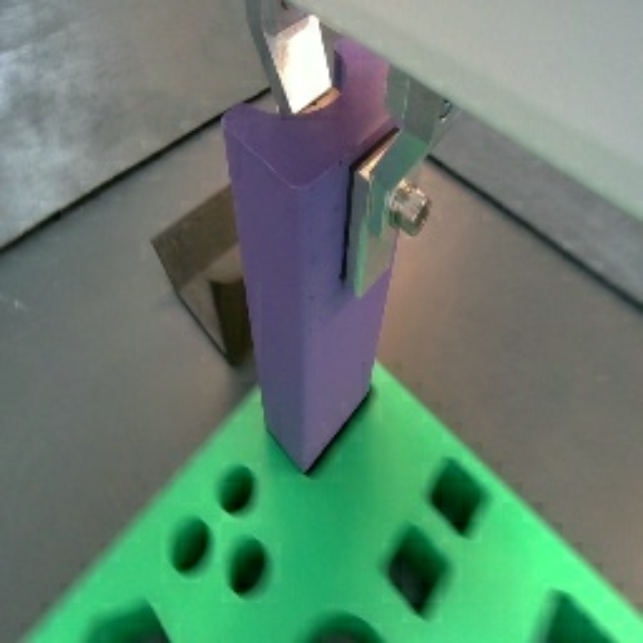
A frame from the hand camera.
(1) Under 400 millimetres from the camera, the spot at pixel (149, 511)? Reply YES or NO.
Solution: YES.
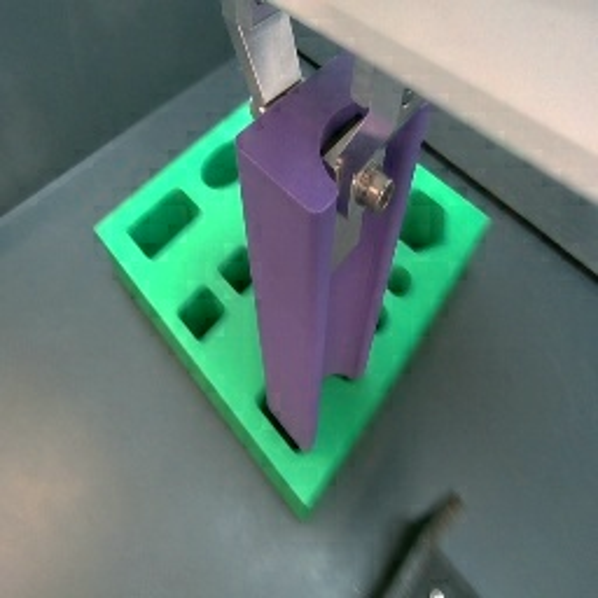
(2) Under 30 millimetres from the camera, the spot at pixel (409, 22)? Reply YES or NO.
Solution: NO.
